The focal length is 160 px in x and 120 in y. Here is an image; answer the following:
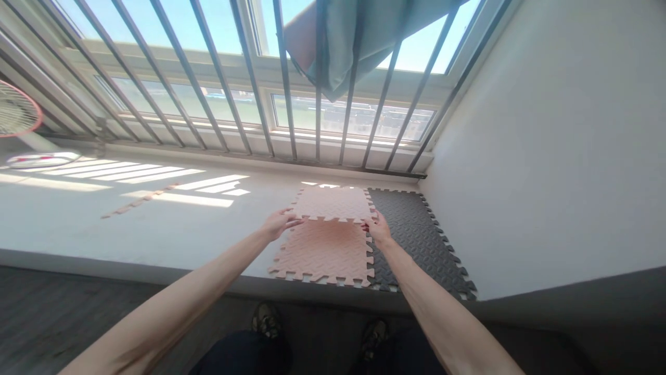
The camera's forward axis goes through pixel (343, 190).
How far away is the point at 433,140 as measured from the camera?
820 millimetres

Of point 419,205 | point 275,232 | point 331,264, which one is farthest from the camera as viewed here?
point 419,205

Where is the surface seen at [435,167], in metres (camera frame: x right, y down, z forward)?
(0.451, -0.147, 0.787)

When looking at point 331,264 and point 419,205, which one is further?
point 419,205

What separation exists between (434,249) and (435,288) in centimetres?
33.3

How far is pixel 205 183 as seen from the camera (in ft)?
2.657

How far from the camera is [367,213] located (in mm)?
549

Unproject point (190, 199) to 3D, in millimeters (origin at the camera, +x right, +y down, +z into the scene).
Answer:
(-659, 52, 691)

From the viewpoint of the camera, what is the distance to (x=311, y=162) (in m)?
0.870

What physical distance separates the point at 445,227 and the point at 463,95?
711 mm

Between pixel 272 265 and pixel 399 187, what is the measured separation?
0.743m

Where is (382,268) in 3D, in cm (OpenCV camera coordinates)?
(11.8, 30.9, 48.6)

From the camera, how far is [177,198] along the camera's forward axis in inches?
27.12

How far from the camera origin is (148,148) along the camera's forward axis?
2.903 feet

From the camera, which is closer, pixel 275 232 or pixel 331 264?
pixel 275 232

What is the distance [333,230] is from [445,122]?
0.812 m

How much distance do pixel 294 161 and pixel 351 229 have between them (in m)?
0.573

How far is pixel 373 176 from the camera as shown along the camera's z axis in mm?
991

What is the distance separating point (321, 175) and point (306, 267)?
64.3cm

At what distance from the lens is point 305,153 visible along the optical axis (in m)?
0.829

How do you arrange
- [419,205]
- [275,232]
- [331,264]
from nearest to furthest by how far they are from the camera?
[275,232], [331,264], [419,205]

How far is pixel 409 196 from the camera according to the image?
0.836 metres
